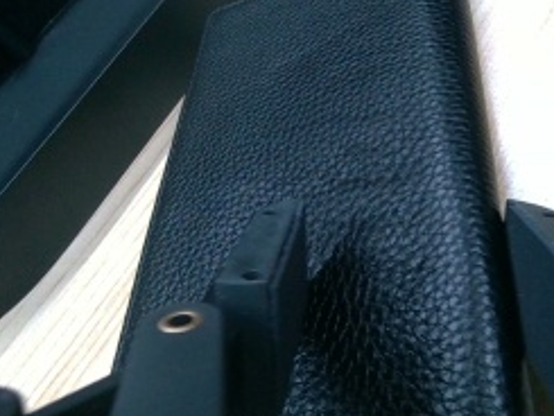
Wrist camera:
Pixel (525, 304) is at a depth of 8 centimeters.
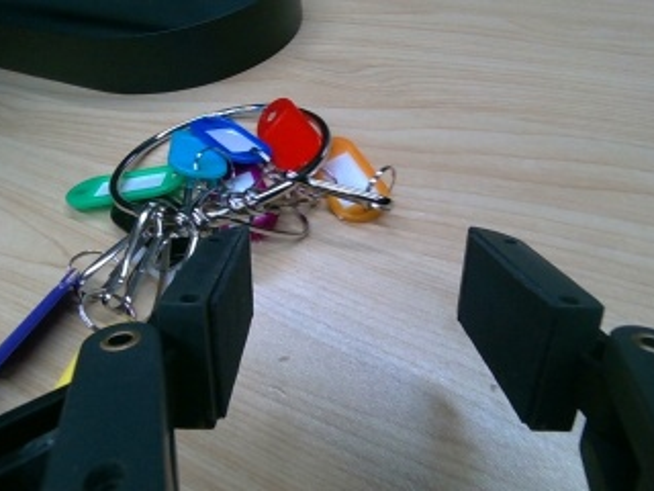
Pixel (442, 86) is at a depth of 21 centimeters.
